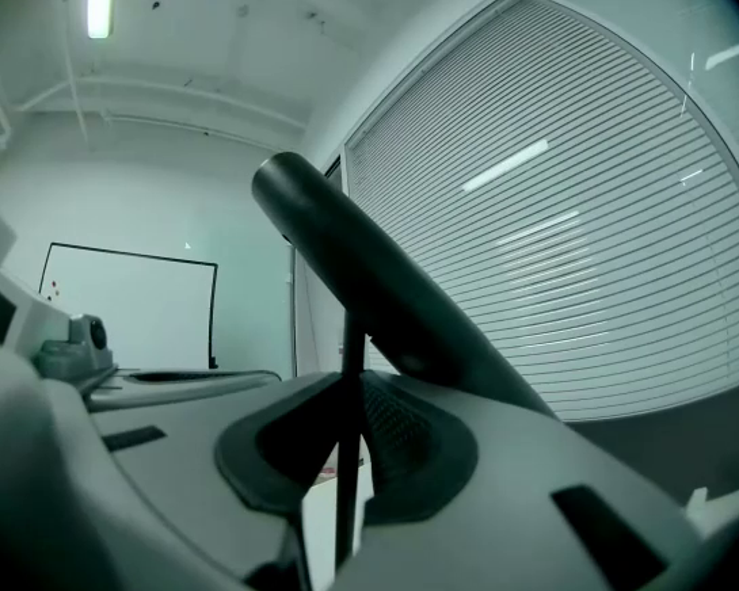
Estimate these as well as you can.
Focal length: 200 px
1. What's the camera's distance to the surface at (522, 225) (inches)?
Depth: 16.9 inches.
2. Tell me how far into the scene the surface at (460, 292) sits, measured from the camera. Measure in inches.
22.3 inches from the camera.
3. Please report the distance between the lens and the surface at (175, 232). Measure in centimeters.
The depth is 120.1 centimeters.
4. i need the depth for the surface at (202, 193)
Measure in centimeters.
That's 137.4 centimeters.
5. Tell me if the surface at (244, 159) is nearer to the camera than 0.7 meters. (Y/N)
N
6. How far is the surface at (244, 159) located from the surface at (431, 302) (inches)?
About 99.8 inches.
